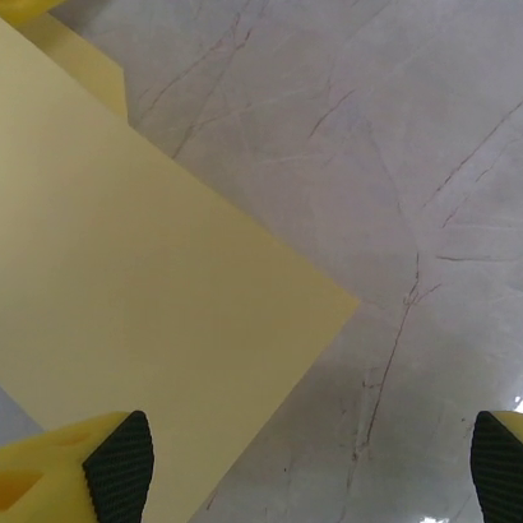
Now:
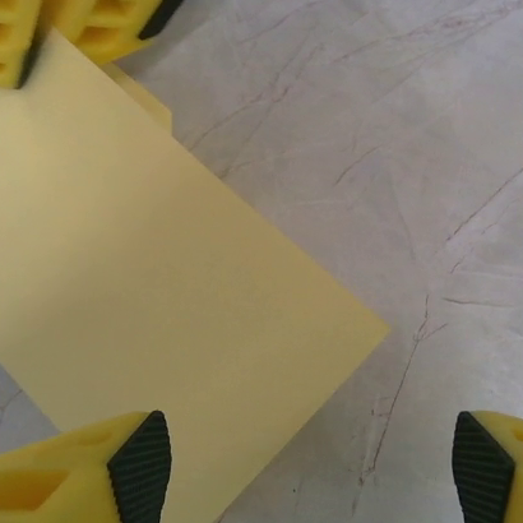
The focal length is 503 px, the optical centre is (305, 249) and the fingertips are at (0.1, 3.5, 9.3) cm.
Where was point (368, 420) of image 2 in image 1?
[358, 392]
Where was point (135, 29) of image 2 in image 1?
out of view
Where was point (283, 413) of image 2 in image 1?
[257, 397]
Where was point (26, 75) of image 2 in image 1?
out of view
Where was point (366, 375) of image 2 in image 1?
[354, 345]
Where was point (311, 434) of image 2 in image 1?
[299, 411]
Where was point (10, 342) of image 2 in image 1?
out of view
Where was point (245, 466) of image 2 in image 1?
[223, 452]
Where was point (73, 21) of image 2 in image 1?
out of view
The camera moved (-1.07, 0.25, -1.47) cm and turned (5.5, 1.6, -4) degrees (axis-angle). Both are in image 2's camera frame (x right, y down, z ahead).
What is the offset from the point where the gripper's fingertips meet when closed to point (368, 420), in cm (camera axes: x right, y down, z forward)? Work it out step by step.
In image 1: (358, 392)
Lens distortion: small
Without the rotation = (358, 392) rotated by (-5.5, -1.6, 4) degrees = (333, 448)
Disparity in x = 333 - 368 = -35 px
Pixels from centre = 333 - 305 = 28 px
Depth = (focal length * move right - pixels from centre * move ahead) / disparity = (503 * (-1.07) - 28 * (-1.47)) / (-35) = (-538.21 - (-41.16)) / (-35) = -497.05 / (-35) = 14.2 cm
Right of the camera = (x - centre x) * depth / focal length = (368 - 305) * 14.2 / 503 = 1.8 cm
Down from the camera = (y - centre y) * depth / focal length = (420 - 249) * 14.2 / 503 = 4.8 cm
From the fingertips = (right, down, depth) - fingertips = (1.8, 4.8, 14.2) - (0.1, 3.5, 9.3) = (1.7, 1.3, 4.9) cm
Between the fingers? no
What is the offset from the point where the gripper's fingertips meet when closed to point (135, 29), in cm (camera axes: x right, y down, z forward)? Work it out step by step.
In image 1: out of view, so can't triangulate
Depth by eye ≈ 13.5 cm
Right of the camera = (x - centre x) * depth / focal length = (135 - 305) * 13.5 / 503 = -4.6 cm
Down from the camera = (y - centre y) * depth / focal length = (29 - 249) * 13.5 / 503 = -5.9 cm
From the fingertips = (right, down, depth) - fingertips = (-4.6, -5.9, 13.5) - (0.1, 3.5, 9.3) = (-4.7, -9.4, 4.2) cm
Between the fingers? no
